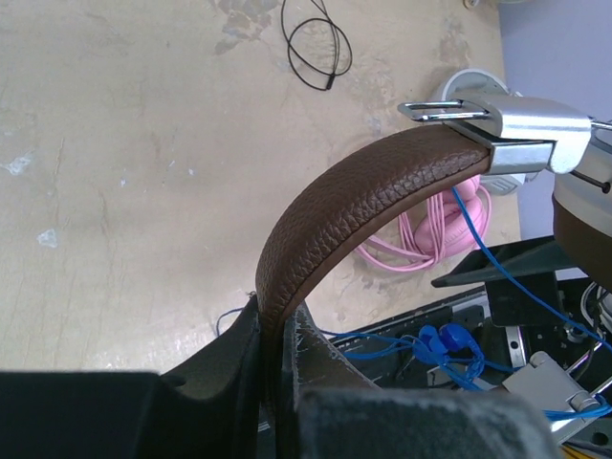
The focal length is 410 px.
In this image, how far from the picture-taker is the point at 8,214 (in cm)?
35.8

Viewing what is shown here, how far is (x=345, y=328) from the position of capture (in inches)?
22.02

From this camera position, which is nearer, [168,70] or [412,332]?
[168,70]

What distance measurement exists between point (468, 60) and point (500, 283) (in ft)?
1.77

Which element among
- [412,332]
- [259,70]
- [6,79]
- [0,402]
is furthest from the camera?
[412,332]

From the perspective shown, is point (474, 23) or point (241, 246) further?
point (474, 23)

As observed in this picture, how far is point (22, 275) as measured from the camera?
363 millimetres

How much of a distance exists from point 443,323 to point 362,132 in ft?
1.07

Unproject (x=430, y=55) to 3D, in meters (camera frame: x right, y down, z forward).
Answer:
(0.200, -0.279, 0.662)

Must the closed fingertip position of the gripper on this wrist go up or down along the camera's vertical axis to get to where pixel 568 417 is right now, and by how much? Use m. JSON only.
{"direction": "down", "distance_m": 0.088}

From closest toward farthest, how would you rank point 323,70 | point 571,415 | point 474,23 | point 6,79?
point 571,415
point 6,79
point 323,70
point 474,23

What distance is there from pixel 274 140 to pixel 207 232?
0.14 meters

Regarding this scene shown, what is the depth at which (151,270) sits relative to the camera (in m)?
0.42

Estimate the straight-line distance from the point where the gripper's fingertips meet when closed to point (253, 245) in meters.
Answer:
0.34

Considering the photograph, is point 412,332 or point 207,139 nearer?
point 207,139

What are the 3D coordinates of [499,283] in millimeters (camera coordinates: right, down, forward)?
(147, 41, 312)

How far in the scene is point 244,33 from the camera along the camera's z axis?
1.590 feet

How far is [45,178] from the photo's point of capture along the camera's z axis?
374 mm

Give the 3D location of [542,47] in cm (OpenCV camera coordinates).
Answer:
(43.4, -33.4, 75.3)

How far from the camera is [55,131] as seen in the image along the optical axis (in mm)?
379

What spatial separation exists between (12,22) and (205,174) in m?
0.21

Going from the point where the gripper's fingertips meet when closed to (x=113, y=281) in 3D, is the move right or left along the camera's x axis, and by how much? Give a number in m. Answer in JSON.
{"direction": "left", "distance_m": 0.183}

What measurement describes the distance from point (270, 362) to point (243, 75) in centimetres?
45.0

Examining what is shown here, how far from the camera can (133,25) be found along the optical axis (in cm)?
41.8

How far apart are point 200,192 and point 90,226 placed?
116mm

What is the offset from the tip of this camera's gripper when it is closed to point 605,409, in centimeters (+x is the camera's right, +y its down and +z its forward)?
(18.7, 8.1, 9.4)

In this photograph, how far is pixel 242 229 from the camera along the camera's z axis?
0.48 metres
